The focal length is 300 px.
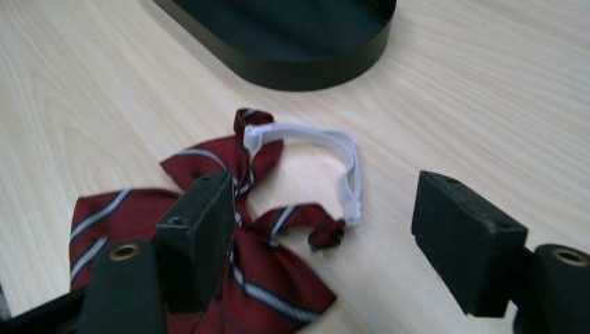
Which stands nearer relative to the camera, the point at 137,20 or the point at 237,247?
the point at 237,247

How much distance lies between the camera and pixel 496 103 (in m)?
0.215

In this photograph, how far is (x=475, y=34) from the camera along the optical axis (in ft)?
0.836

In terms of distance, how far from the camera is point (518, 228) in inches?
2.61

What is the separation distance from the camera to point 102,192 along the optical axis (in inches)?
7.68

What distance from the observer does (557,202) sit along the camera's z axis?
175mm

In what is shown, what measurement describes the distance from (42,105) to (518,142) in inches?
13.90

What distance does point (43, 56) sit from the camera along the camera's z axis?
0.890 feet

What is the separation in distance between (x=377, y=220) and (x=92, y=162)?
194 millimetres

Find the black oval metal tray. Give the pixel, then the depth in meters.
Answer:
(313, 66), 0.208 meters

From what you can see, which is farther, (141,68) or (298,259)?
(141,68)

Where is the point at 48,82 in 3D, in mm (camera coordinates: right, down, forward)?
(-207, -72, 253)

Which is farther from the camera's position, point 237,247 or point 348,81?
point 348,81

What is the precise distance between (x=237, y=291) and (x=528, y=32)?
303mm

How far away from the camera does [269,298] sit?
0.473ft

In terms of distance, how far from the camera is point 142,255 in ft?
0.211

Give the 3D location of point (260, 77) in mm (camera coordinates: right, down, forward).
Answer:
(-25, -68, 226)

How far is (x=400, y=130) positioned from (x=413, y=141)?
0.012m
